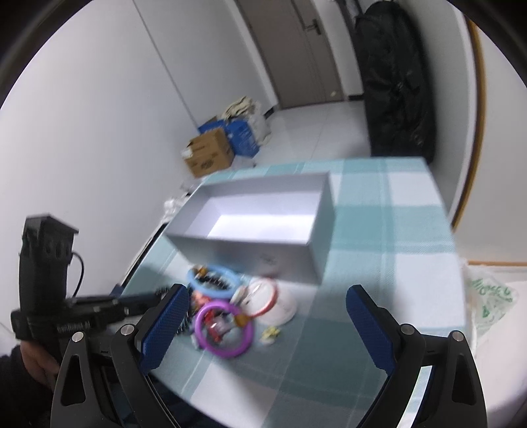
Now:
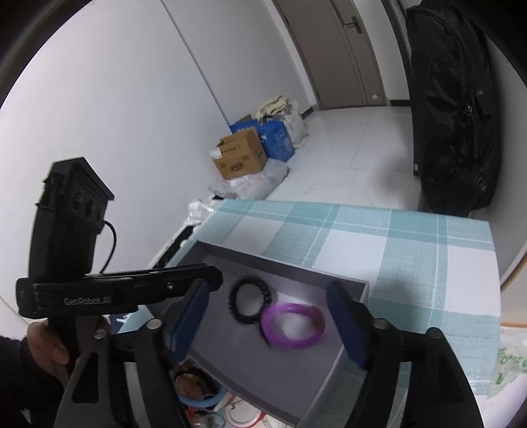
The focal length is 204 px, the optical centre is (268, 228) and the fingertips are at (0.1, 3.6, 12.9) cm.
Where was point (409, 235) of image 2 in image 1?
[358, 171]
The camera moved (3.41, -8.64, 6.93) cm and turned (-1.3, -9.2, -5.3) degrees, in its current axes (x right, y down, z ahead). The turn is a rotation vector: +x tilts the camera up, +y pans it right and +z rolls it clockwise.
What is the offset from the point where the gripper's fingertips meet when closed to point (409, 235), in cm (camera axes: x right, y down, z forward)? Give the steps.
Same point in image 1: (358, 171)
Lens distortion: too large to triangulate
Depth ≈ 18.5 cm
Right of the camera ≈ 15.6 cm
Down from the camera ≈ 0.8 cm
Offset = (right, down, depth) - fingertips = (15.6, 0.8, 18.5) - (0.1, 3.6, 12.9) = (15.5, -2.8, 5.6) cm
Between the fingers? no
